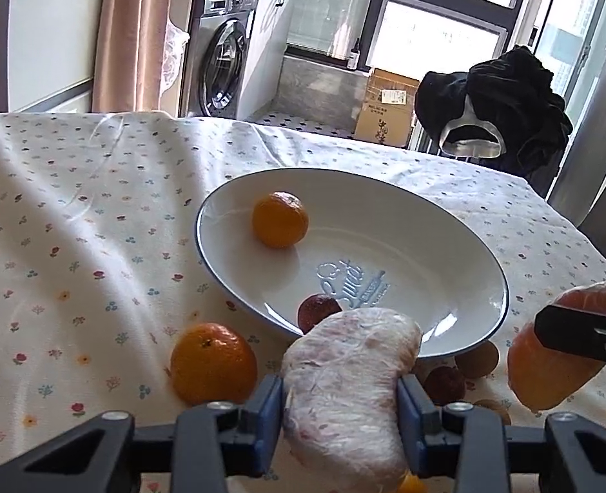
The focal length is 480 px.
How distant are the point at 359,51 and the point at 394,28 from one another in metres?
0.263

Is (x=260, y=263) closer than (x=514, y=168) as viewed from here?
Yes

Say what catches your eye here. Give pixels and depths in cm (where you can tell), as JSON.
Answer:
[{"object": "white plate", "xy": [412, 229], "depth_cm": 37.4}, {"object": "mandarin", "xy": [281, 219], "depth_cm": 33.0}, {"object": "small dark red fruit", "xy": [320, 313]}, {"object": "pale pink peeled citrus segment", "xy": [351, 390], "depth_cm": 12.9}]

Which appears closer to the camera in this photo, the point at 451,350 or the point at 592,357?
the point at 592,357

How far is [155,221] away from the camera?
0.354 metres

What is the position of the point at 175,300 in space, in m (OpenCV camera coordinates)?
(-0.080, 0.033, 0.289)

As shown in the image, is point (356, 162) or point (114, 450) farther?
point (356, 162)

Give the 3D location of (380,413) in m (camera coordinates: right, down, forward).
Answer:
(0.020, 0.044, 0.122)

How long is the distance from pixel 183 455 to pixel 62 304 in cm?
22.0

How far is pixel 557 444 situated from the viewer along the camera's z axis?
7.5 centimetres

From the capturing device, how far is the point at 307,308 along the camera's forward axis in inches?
10.56

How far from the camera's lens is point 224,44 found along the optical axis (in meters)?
1.833

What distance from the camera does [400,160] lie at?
0.568 meters

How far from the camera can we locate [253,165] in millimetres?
474

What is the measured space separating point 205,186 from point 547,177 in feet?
3.918

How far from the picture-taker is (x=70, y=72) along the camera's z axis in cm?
102.7

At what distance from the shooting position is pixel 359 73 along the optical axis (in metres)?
2.747

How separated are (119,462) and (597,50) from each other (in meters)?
1.735
